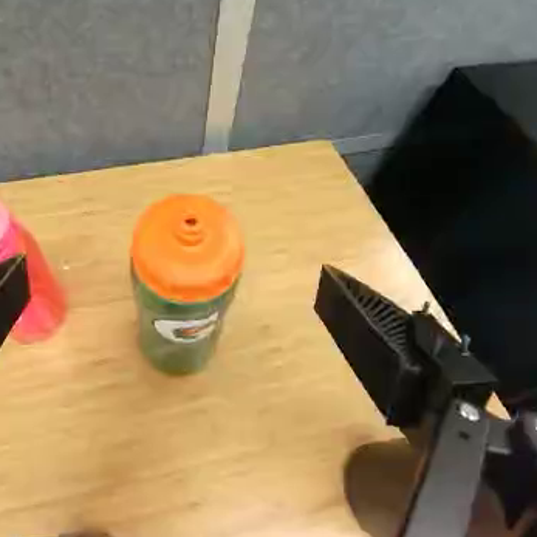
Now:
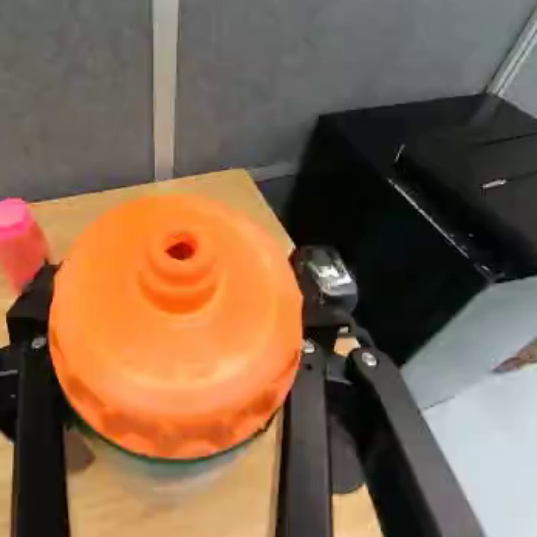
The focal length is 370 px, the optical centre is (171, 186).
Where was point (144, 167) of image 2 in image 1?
[191, 134]
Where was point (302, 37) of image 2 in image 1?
out of view
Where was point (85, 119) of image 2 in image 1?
[111, 61]
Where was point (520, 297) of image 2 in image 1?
out of view
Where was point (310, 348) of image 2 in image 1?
on the gripper
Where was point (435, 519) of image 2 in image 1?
on the gripper
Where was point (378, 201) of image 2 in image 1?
out of view
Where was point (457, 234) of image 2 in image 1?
out of view
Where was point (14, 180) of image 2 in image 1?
[9, 146]
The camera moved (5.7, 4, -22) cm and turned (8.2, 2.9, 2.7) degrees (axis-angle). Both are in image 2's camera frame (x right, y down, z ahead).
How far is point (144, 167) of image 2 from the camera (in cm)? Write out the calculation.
Match in image 1: (191, 134)
Lens distortion: small
Without the rotation = (191, 134) rotated by (-8.2, -2.9, -2.7) degrees = (171, 187)
Shift in x = 171 - 144 = 27 px
Pixels from centre = 171 - 171 = 0 px
Depth = (focal length × move right - pixels from centre × move ahead) / shift = (370 × 5.7 - 0 × (-22)) / 27 = (2109 - 0) / 27 = 2109 / 27 = 78.1 cm
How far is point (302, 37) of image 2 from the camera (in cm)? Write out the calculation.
Match in image 1: out of view, so can't triangulate
Depth by eye ≈ 67.7 cm
